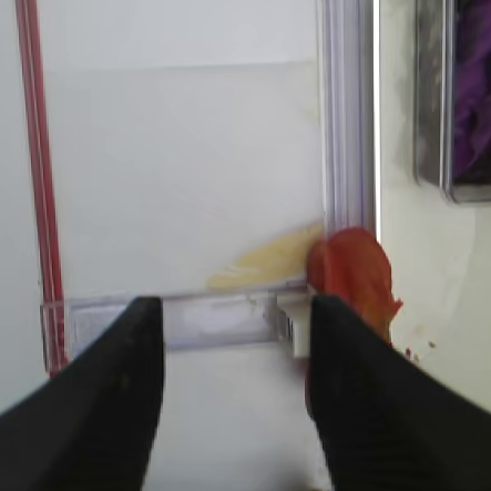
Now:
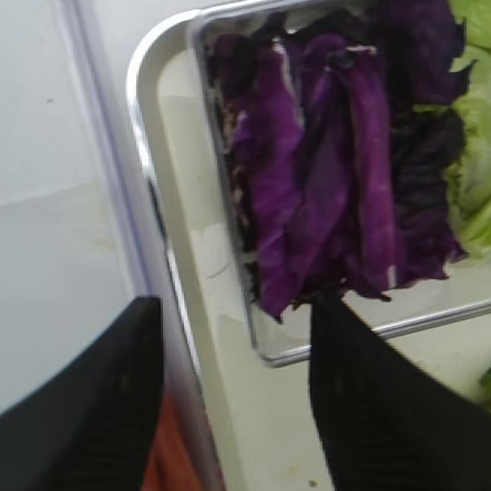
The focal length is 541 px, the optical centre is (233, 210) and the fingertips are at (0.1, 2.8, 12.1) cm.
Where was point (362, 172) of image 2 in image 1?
out of view
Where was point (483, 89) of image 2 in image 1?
out of view
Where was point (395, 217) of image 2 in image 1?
out of view
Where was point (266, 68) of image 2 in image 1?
out of view
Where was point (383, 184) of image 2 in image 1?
out of view
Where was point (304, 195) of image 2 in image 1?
[490, 87]
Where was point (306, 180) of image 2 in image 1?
out of view
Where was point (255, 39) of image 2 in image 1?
out of view
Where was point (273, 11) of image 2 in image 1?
out of view
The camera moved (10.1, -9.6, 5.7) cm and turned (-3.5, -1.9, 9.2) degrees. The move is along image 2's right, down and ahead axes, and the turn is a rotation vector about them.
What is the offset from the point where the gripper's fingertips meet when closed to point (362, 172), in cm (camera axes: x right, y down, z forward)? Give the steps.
In image 1: out of view, so can't triangulate
Depth ≈ 21.3 cm
Right of the camera = (x - centre x) * depth / focal length = (362 - 233) * 21.3 / 541 = 5.1 cm
Down from the camera = (y - centre y) * depth / focal length = (172 - 210) * 21.3 / 541 = -1.5 cm
From the fingertips = (right, down, depth) - fingertips = (5.1, -1.5, 21.3) - (0.1, 2.8, 12.1) = (5.0, -4.3, 9.2) cm
Between the fingers? no
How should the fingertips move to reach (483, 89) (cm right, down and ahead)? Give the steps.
In image 1: out of view, so can't triangulate
Depth ≈ 22.0 cm
Right of the camera = (x - centre x) * depth / focal length = (483 - 233) * 22.0 / 541 = 10.2 cm
Down from the camera = (y - centre y) * depth / focal length = (89 - 210) * 22.0 / 541 = -4.9 cm
From the fingertips = (right, down, depth) - fingertips = (10.2, -4.9, 22.0) - (0.1, 2.8, 12.1) = (10.1, -7.7, 9.9) cm
Between the fingers? no
